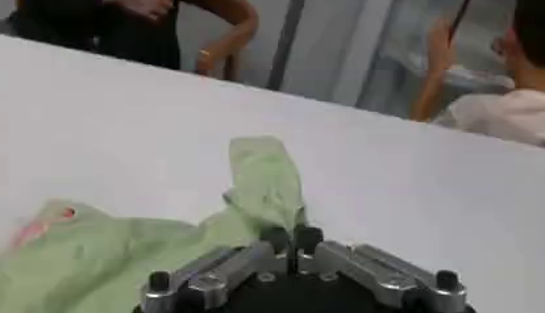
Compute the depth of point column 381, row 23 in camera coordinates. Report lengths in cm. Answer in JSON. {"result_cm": 168.4}
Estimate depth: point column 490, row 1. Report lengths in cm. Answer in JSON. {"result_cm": 162.2}
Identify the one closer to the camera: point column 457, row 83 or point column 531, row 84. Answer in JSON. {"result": "point column 531, row 84"}
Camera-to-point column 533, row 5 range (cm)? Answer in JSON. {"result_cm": 92.2}
